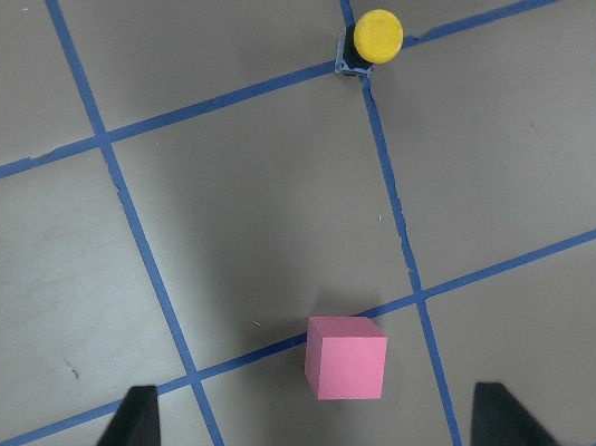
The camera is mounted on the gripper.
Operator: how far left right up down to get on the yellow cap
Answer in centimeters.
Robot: 5.8 to the right, then 16.3 up
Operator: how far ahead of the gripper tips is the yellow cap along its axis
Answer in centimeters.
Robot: 27.2
